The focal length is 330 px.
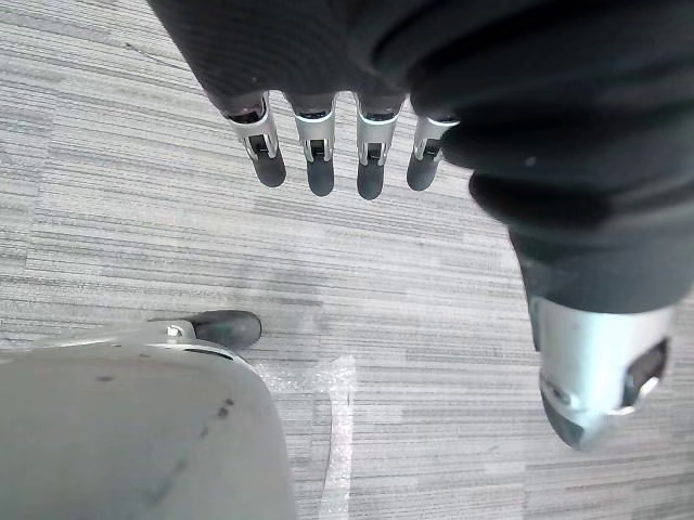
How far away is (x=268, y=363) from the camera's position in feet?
1.886

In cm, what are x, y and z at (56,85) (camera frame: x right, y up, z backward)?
(-47.6, 29.5, -51.7)

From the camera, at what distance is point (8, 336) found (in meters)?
0.484

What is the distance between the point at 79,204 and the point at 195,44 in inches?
23.64

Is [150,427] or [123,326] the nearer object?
[150,427]

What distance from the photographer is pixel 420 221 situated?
0.666 m

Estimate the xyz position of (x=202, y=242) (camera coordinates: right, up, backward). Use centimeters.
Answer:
(-26.1, 4.8, -55.7)

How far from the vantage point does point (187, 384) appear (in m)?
0.156

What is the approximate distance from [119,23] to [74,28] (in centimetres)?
7.0

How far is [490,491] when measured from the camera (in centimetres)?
66.7

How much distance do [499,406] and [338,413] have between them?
34.2 cm

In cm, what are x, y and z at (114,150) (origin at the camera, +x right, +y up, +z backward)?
(-39.1, 19.5, -53.2)

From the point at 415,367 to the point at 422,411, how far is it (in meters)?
0.085

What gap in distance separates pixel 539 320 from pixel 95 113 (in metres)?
0.698

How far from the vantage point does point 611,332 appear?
7.2 centimetres

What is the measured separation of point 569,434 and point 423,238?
58.8cm

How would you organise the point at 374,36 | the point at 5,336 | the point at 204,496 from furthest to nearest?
the point at 5,336
the point at 204,496
the point at 374,36

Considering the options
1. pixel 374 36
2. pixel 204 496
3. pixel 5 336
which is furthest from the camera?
pixel 5 336

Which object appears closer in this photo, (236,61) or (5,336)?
(236,61)

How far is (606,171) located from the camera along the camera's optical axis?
2.07 inches

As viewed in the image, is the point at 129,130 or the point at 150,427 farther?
the point at 129,130

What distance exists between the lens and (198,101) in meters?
0.567

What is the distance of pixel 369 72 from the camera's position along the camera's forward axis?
7.4 centimetres
